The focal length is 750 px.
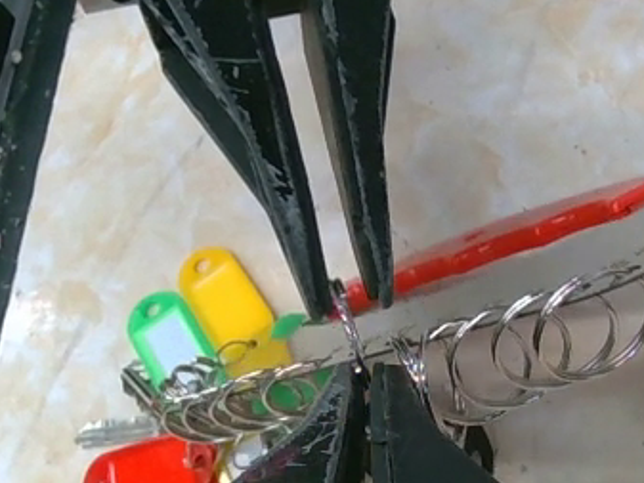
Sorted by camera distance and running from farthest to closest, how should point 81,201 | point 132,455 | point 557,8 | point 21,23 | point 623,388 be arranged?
point 21,23
point 81,201
point 557,8
point 132,455
point 623,388

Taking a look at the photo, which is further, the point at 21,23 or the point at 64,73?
the point at 21,23

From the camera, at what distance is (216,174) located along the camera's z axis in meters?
0.285

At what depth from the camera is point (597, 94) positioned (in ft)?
0.831

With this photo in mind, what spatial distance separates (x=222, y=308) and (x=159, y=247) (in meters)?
0.040

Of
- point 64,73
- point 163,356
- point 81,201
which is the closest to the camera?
point 163,356

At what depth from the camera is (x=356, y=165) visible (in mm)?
146

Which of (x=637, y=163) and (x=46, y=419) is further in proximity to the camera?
(x=46, y=419)

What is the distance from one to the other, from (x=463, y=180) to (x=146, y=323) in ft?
0.388

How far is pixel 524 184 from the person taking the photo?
24.5 cm

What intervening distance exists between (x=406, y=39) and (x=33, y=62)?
18.8 cm

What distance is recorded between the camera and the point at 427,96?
0.898 feet

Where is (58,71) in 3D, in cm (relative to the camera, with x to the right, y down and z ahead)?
(-11.9, -7.7, 35.7)

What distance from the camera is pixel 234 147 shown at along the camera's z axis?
0.584 feet

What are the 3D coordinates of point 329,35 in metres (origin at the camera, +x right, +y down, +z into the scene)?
(0.002, -0.037, 0.137)

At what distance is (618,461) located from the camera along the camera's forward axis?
197 millimetres

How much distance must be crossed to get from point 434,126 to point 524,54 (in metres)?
0.044

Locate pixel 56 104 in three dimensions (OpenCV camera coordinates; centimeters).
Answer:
(-11.0, -5.7, 32.7)

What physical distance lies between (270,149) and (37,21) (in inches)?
11.39

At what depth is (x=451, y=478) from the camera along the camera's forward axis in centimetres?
8.6

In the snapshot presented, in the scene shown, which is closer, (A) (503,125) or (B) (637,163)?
(B) (637,163)

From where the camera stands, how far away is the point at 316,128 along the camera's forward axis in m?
0.281

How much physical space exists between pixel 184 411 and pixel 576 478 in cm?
10.9
